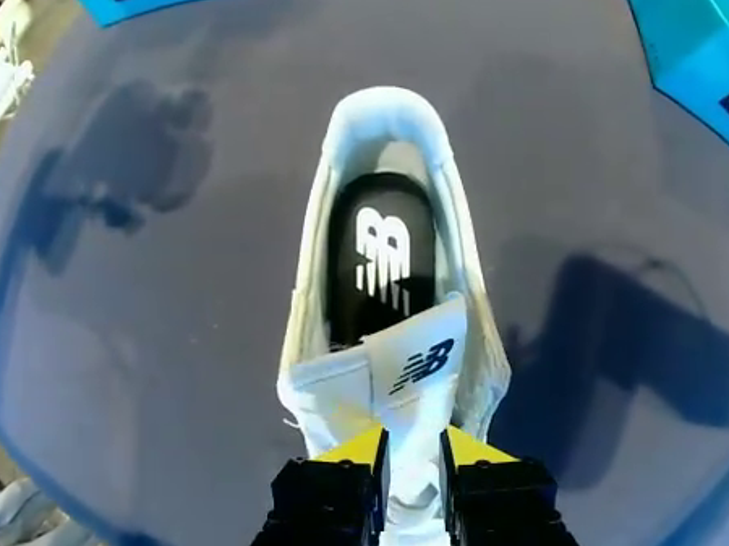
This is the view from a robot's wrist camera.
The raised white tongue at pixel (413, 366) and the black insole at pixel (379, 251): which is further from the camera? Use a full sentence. When the raised white tongue at pixel (413, 366) and the black insole at pixel (379, 251) are compared by camera distance, the farther is the black insole.
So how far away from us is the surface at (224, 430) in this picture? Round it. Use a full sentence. The surface at (224, 430) sits 22 centimeters from the camera.
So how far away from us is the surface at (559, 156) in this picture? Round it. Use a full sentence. The surface at (559, 156) sits 23 centimeters from the camera.
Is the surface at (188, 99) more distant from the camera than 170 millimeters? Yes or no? yes
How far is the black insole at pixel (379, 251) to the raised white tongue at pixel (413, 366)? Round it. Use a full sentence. In the real scene, the black insole at pixel (379, 251) and the raised white tongue at pixel (413, 366) are separated by 8 centimeters, point to point.
